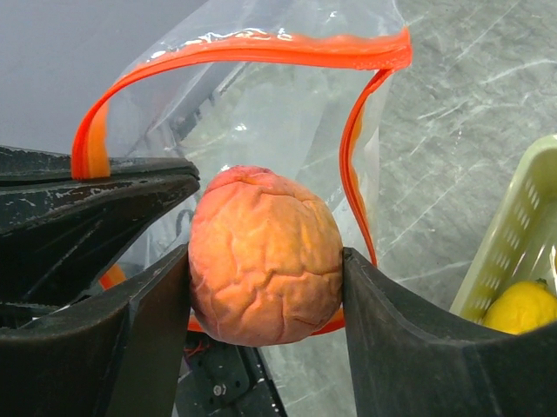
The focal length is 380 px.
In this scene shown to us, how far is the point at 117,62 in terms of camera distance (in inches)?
18.51

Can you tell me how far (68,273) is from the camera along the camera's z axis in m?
0.15

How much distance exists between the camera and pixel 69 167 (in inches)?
5.36

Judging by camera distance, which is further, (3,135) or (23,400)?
(3,135)

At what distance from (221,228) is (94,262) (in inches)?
2.84

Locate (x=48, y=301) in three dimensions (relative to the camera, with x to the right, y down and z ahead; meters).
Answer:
(-0.093, 0.037, 0.152)

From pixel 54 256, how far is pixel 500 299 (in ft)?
0.81

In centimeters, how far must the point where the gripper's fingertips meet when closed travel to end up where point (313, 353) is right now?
22.7

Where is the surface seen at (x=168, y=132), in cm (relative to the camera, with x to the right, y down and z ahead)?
(-16.0, -11.0, 54.9)

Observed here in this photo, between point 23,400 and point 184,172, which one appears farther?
point 184,172

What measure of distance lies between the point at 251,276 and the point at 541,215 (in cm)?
23.4

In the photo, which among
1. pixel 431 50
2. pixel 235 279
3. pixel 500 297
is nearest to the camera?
pixel 235 279

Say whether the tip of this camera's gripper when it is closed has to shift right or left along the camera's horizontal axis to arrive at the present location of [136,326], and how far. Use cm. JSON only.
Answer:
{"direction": "left", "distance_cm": 2.8}

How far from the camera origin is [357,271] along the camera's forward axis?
0.381ft

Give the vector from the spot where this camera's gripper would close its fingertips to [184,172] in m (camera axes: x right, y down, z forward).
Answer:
(-0.036, -0.033, 0.011)

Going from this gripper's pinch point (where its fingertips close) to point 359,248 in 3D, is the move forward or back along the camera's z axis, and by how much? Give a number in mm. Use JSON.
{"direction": "forward", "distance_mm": 187}

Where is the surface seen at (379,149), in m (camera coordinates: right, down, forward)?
(0.092, -0.054, 0.346)

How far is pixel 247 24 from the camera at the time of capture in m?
0.49

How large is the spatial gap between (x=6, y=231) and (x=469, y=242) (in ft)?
0.94

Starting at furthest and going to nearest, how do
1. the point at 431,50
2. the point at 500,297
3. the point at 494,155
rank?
the point at 431,50 > the point at 494,155 > the point at 500,297

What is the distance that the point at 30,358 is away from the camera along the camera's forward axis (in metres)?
0.05

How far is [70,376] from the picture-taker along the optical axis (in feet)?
0.20

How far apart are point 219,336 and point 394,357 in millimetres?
68

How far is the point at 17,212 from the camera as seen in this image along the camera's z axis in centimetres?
11.9

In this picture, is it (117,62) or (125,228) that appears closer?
(125,228)

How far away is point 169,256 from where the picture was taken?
0.13 meters

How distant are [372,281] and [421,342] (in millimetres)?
43
